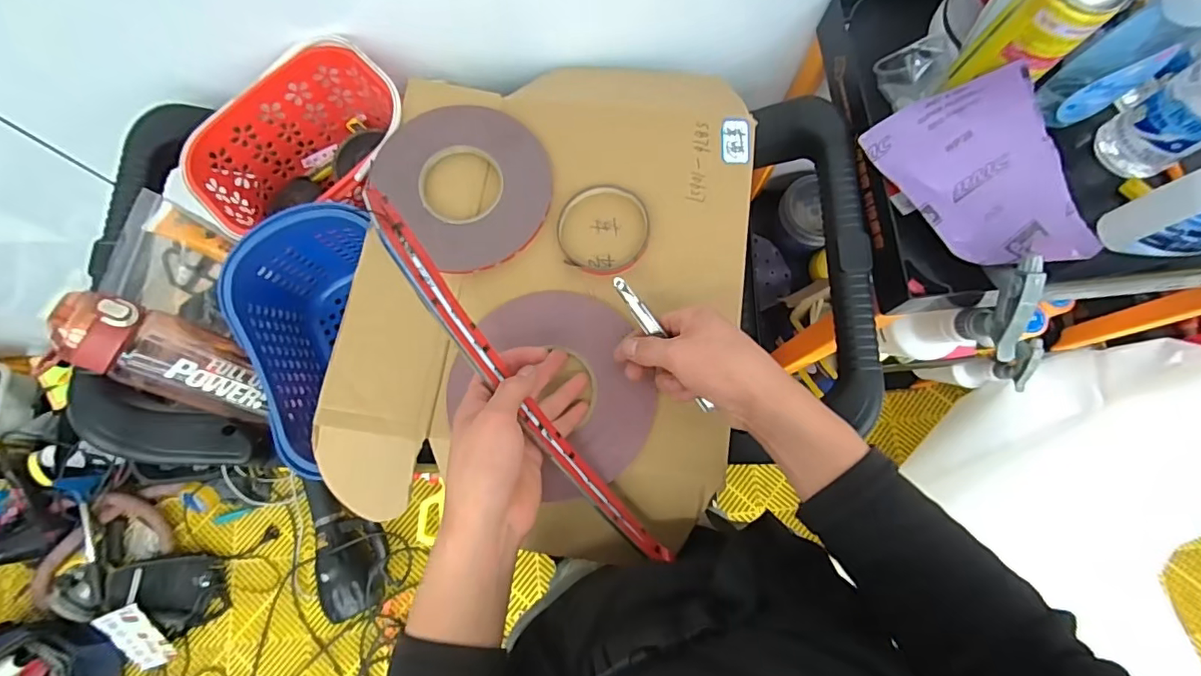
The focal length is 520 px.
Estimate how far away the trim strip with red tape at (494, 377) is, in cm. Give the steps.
Edge pixels: (364, 198), (656, 561)
True span ≈ 35.1 cm
Apparent span = √((656 − 364)² + (561 − 198)²) = 466 px
Depth = focal length × true span / apparent span = 520 × 35.1 / 466 = 39.2 cm
